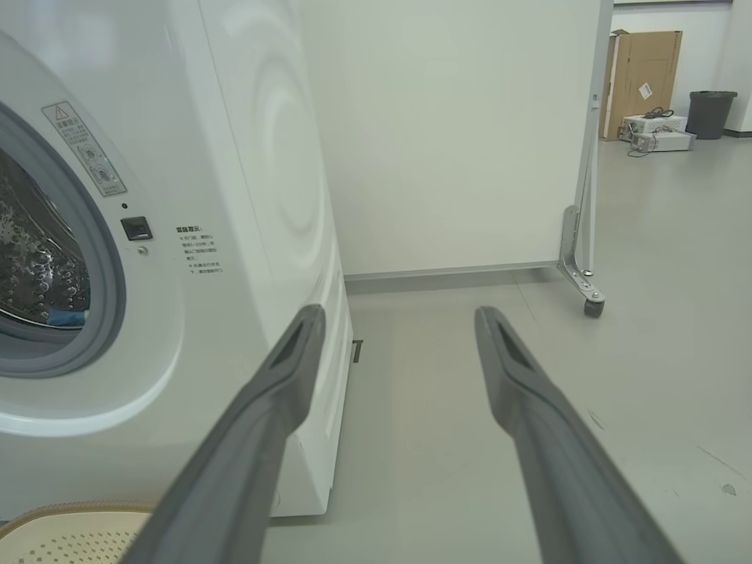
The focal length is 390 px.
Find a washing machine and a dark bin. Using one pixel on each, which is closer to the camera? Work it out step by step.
Washing machine: at (112, 257), depth ≈ 33.9 cm
Dark bin: at (710, 100), depth ≈ 222.8 cm
Depths: 33.9 < 222.8
Answer: washing machine
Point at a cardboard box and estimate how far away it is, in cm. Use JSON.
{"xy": [641, 67], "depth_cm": 237.4}
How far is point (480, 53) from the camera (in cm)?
73.9
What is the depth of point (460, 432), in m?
0.65
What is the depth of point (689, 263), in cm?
106.2
